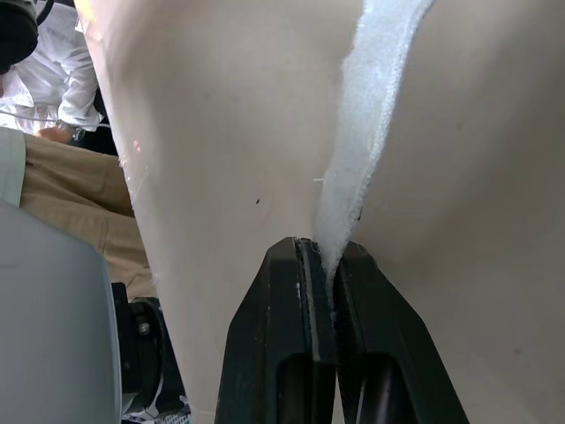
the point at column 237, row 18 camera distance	166 millimeters
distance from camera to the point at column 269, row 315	61 millimeters
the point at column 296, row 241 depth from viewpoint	79 millimeters
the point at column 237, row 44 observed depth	161 millimeters
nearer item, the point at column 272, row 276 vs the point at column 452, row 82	the point at column 272, row 276
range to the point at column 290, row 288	66 millimeters
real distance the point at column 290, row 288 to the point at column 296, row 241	16 millimeters
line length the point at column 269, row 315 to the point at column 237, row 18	155 millimeters
